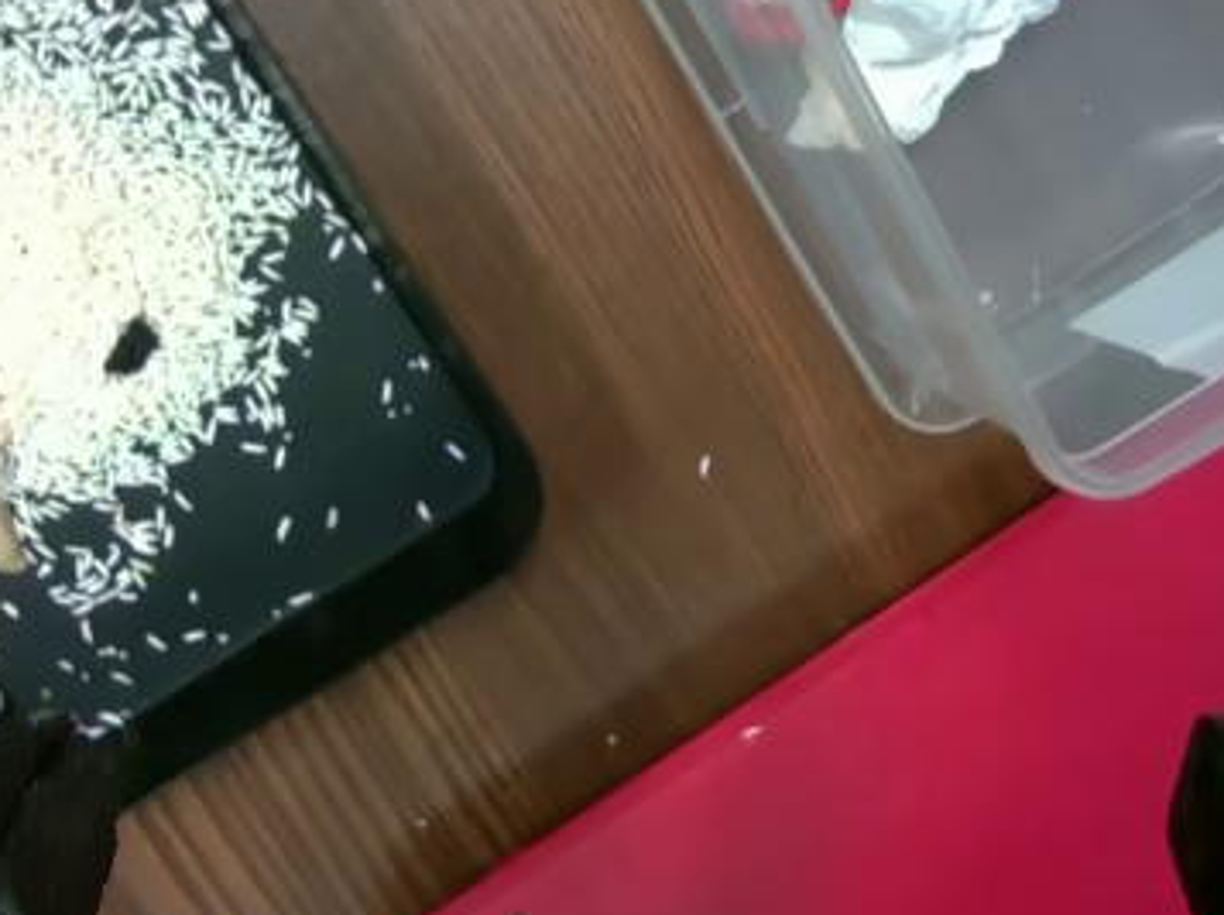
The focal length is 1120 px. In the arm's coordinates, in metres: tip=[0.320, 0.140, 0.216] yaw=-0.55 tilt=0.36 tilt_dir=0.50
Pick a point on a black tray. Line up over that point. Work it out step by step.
Black tray: at (310, 601)
Where the gripper would land: (491, 387)
Gap right in the picture ≈ -0.052 m
Gap up in the picture ≈ -0.061 m
Picture right, in the arm's axes = (cos(yaw), sin(yaw)) = (cos(-0.55), sin(-0.55)) = (0.853, -0.523)
Picture up, in the arm's axes = (-sin(yaw), cos(yaw)) = (0.523, 0.853)
Move = gap right × picture right + gap up × picture up = -0.052 × (0.853, -0.523) + (-0.061) × (0.523, 0.853) = (-0.076, -0.025) m
New position = tip + move = (0.320, 0.140) + (-0.076, -0.025) = (0.244, 0.115) m
Length of the move = √((-0.076)² + (-0.025)²) = 0.080 m
Lined up already (within 0.02 m)? 0.080 ≥ 0.02, so no
